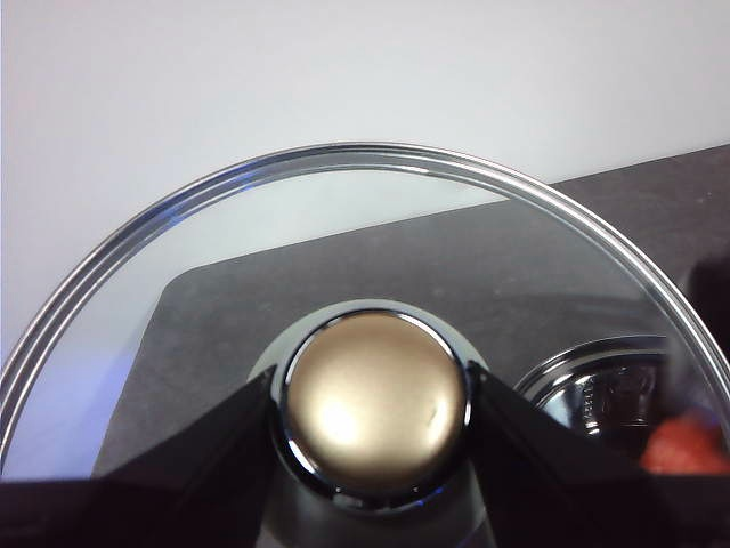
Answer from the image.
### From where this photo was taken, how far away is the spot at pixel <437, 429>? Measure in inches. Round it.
about 4 inches

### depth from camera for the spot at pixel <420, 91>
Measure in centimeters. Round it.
about 74 centimeters

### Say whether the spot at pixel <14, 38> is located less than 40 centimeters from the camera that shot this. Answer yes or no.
no

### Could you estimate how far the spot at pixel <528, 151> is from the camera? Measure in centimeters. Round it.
about 80 centimeters

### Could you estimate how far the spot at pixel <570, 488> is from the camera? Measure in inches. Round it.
about 3 inches

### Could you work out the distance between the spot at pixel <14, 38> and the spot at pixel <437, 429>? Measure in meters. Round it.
about 0.81 meters

